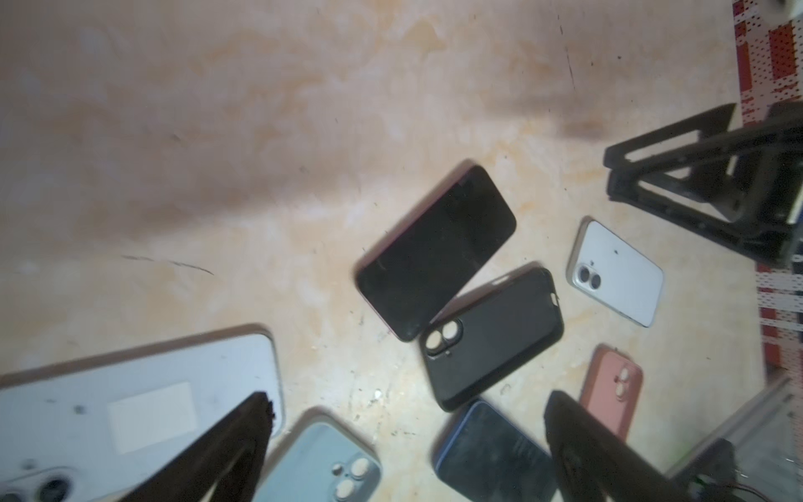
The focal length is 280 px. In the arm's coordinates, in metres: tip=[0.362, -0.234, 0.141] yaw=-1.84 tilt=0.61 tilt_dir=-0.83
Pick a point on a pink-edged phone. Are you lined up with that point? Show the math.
Pink-edged phone: pixel (434, 252)
Going straight down, the gripper lands at: (343, 326)
Offset right in the image ≈ 0.073 m
Offset up in the image ≈ 0.053 m
Image right, in the arm's axes = (cos(yaw), sin(yaw)) = (cos(-1.84), sin(-1.84)) = (-0.266, -0.964)
Image up, in the arm's axes = (-sin(yaw), cos(yaw)) = (0.964, -0.266)
Move = offset right × image right + offset up × image up = 0.073 × (-0.266, -0.964) + 0.053 × (0.964, -0.266) = (0.032, -0.084) m
Target = tip + move = (0.362, -0.234) + (0.032, -0.084) = (0.394, -0.318) m
Length of the move = √(0.032² + (-0.084)²) = 0.090 m
Lined up (within 0.02 m)? 0.090 ≥ 0.02, so no
